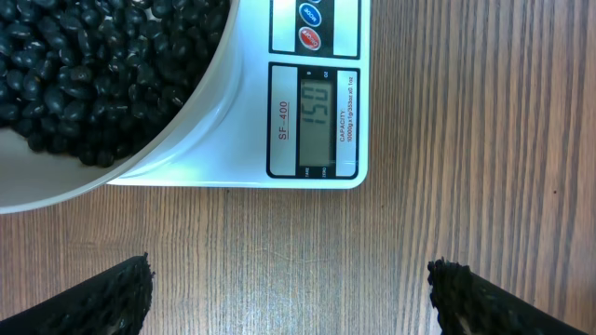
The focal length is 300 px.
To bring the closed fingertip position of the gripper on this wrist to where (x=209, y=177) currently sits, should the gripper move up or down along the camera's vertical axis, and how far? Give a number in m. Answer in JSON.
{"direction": "up", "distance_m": 0.029}

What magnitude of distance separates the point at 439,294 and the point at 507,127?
0.517 feet

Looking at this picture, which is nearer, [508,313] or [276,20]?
[508,313]

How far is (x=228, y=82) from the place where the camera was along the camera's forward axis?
0.165 meters

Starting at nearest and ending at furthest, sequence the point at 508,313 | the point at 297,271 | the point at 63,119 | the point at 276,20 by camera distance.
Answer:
the point at 508,313 → the point at 63,119 → the point at 276,20 → the point at 297,271

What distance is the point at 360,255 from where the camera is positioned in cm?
20.0

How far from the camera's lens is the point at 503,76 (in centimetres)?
20.3

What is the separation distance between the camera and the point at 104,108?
5.56 inches

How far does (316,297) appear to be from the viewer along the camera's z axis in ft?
0.655

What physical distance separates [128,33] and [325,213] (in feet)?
0.489

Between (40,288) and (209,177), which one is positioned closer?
(209,177)

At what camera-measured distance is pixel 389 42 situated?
0.658ft

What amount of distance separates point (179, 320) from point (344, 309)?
109mm

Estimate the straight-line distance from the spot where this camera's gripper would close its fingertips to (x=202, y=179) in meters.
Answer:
0.099

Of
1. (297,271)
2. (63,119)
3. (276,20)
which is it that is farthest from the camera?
(297,271)

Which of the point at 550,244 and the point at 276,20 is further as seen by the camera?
the point at 550,244

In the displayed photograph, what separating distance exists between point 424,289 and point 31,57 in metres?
0.257

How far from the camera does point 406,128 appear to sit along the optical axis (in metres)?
0.201

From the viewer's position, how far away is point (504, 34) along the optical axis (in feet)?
0.665

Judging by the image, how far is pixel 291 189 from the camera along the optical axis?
0.199 meters

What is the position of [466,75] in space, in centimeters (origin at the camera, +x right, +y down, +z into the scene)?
(11.3, -6.2, 20.2)

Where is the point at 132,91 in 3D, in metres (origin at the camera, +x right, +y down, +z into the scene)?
(-0.078, -0.036, 0.141)

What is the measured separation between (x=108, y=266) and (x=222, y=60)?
171mm

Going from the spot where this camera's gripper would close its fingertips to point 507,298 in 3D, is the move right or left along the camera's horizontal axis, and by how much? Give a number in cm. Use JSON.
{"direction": "right", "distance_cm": 5.0}

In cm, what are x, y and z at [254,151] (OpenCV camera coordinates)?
(-2.6, -1.0, 17.6)

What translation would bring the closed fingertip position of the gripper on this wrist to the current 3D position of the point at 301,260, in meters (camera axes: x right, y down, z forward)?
(0.002, 0.027, 0.104)
